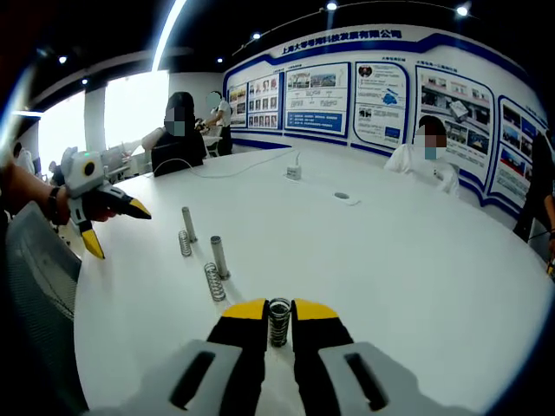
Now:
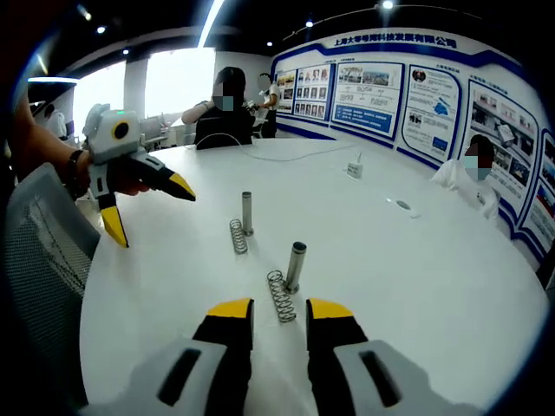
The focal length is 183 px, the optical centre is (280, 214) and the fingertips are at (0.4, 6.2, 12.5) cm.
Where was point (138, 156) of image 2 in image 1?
[104, 188]
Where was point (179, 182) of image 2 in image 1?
[137, 205]
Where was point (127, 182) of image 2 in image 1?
[98, 211]
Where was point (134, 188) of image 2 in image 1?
[105, 215]
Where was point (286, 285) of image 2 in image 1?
[219, 273]
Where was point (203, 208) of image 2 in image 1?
[160, 224]
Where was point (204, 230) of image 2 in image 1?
[161, 241]
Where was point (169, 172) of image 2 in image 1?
[129, 198]
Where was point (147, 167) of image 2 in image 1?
[112, 196]
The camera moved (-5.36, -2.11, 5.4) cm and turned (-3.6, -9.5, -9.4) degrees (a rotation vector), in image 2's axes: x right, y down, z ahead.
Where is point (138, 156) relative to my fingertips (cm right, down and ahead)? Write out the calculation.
Match in image 1: (104, 188)
Lens distortion: too large to triangulate
Estimated depth ≈ 19.2 cm
Right of the camera ≈ -20.2 cm
Down from the camera ≈ -8.2 cm
From the fingertips = (right, down, depth) - fingertips = (-20.2, -8.2, 19.2) - (0.4, 6.2, 12.5) = (-20.6, -14.4, 6.7) cm
Between the fingers? no
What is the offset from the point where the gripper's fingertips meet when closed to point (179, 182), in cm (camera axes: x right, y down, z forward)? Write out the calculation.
Match in image 1: (137, 205)
Lens distortion: too large to triangulate
Estimated depth ≈ 21.3 cm
Right of the camera ≈ -13.4 cm
Down from the camera ≈ -4.2 cm
From the fingertips = (right, down, depth) - fingertips = (-13.4, -4.2, 21.3) - (0.4, 6.2, 12.5) = (-13.8, -10.4, 8.8) cm
Between the fingers? no
